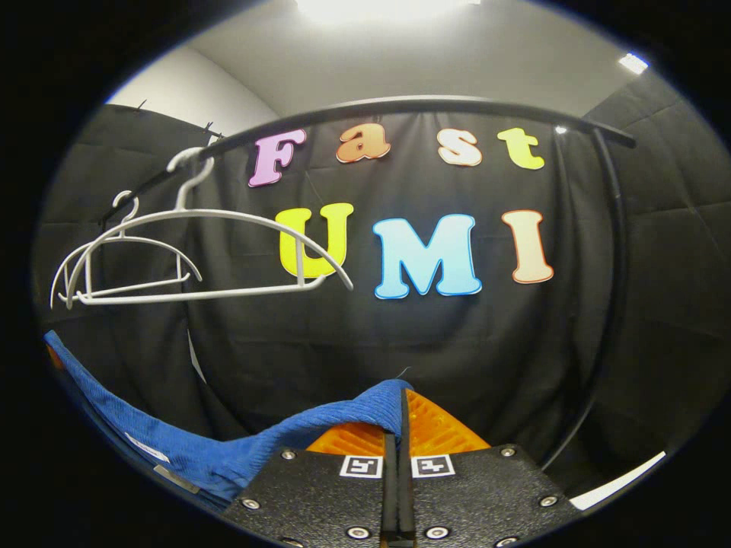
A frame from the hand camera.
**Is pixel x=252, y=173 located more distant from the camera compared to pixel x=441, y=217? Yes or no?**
yes

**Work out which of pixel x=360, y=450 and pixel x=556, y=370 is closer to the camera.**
Pretty sure it's pixel x=360, y=450.

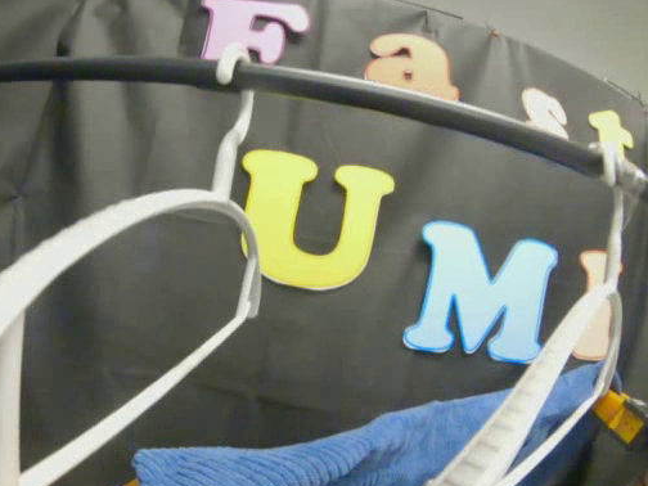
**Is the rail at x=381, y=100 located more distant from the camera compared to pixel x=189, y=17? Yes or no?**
no

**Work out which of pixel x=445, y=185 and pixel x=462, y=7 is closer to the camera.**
Pretty sure it's pixel x=445, y=185.

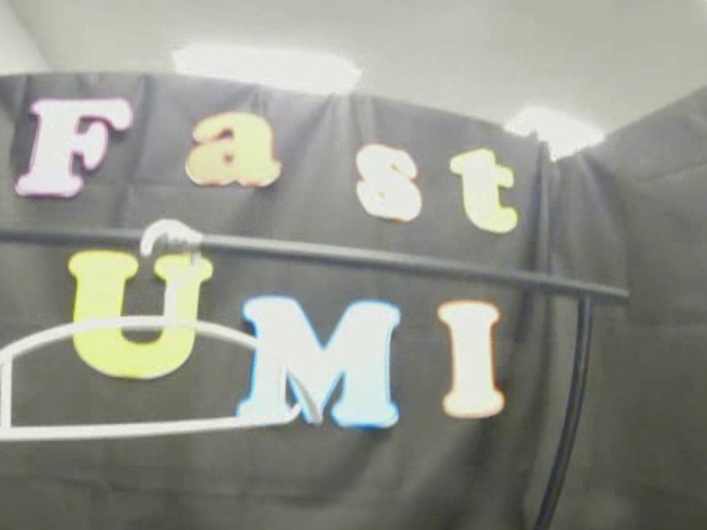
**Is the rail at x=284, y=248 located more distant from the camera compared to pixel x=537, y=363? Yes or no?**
no

